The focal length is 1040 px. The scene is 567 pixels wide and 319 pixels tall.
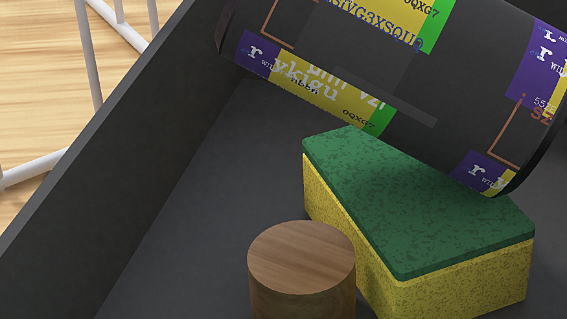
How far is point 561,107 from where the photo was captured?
1.161ft

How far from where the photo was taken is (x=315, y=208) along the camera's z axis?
0.440m

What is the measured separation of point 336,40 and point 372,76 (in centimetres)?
1.7

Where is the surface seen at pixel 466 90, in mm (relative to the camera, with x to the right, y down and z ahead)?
(62, -23, 354)

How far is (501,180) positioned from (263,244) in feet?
0.302

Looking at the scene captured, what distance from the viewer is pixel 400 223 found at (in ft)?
1.276

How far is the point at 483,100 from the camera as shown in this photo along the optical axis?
0.354m

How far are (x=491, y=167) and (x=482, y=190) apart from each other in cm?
1.8

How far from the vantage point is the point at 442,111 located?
35.7 cm

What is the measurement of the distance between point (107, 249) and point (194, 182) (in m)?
0.074

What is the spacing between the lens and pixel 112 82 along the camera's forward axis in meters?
0.551

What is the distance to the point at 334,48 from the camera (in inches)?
14.02

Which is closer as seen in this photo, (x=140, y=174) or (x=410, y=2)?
(x=410, y=2)

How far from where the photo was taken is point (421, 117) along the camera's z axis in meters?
0.361

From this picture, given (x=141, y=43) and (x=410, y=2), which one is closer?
(x=410, y=2)

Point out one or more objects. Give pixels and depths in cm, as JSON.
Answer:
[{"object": "cylinder", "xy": [302, 275], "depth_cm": 38.1}, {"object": "sponge", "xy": [416, 231], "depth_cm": 38.5}]

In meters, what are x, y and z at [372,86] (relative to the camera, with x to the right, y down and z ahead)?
(0.031, -0.025, 0.359)

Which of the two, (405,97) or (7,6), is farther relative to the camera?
(7,6)
